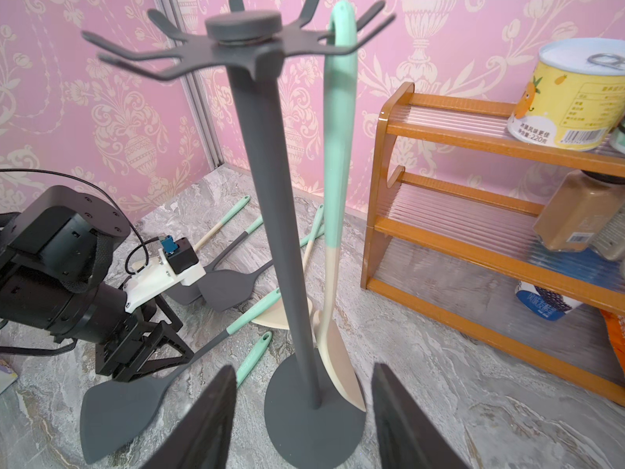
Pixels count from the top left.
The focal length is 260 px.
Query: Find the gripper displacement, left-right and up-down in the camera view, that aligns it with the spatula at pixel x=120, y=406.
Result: Left by 266 millimeters, then down by 296 millimeters.
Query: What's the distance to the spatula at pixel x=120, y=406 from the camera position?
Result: 381 millimeters.
